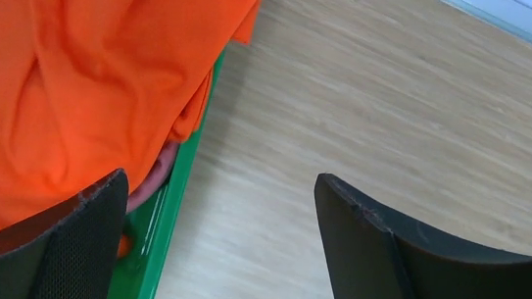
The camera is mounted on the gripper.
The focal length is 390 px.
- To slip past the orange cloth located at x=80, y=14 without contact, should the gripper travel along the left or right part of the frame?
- right
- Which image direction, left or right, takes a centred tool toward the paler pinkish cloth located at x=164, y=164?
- left
